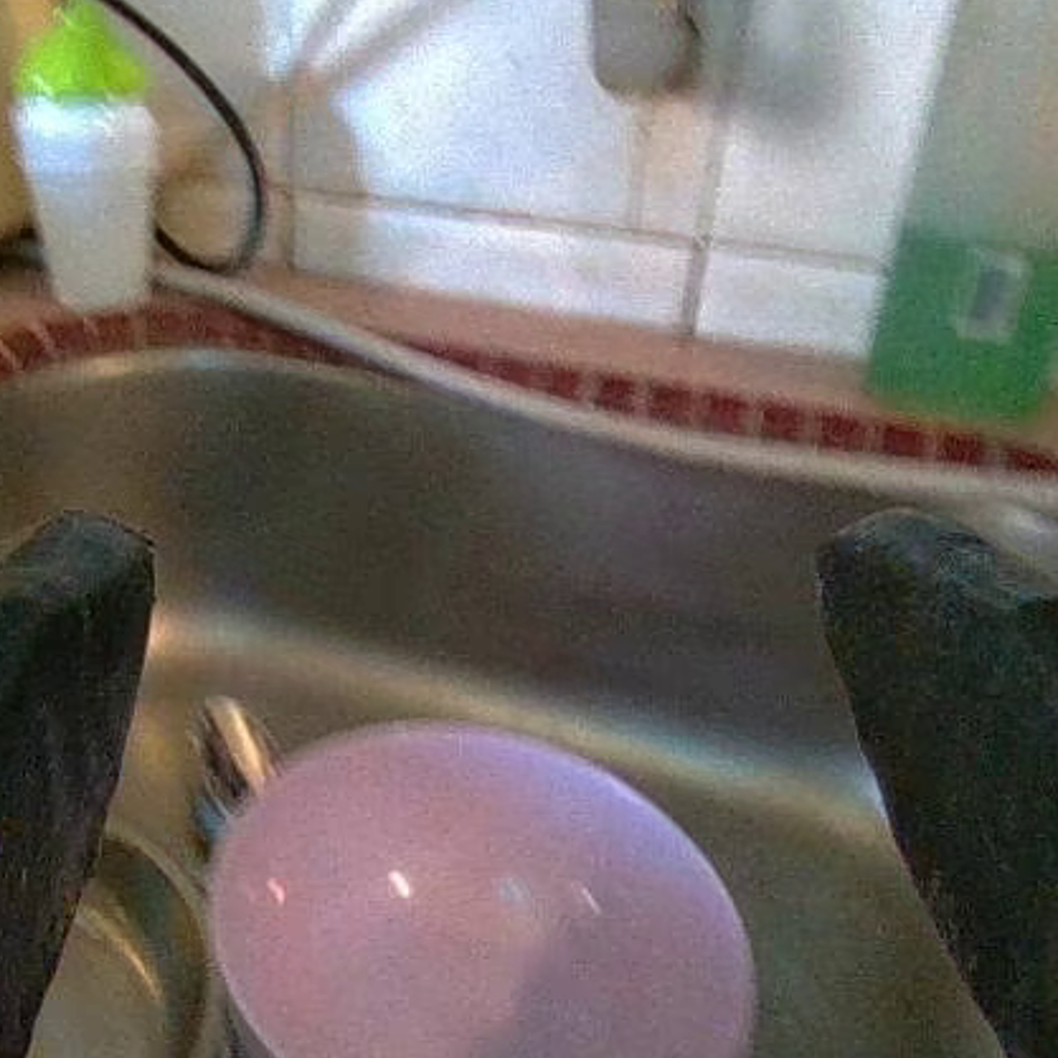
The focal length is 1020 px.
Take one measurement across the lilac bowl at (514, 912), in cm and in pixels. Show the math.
Physical span ≈ 14.1 cm
Edge pixels: (211, 912), (737, 912)
Span in pixels = 737 - 211 = 526 px
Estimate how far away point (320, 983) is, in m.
0.271
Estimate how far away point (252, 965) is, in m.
0.250
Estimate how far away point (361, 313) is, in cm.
42.8
